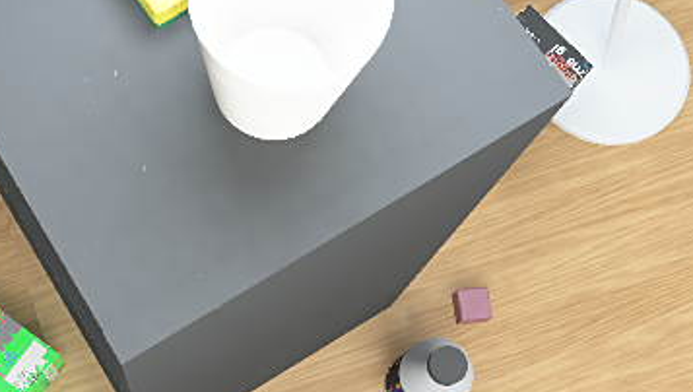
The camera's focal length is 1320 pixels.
distance the block at (x=472, y=305) to the spot at pixel (x=212, y=53):
712 mm.
the block at (x=472, y=305) range from camera:
1204 mm.
the spot at pixel (x=476, y=311) depth (from camera):
1204 mm.
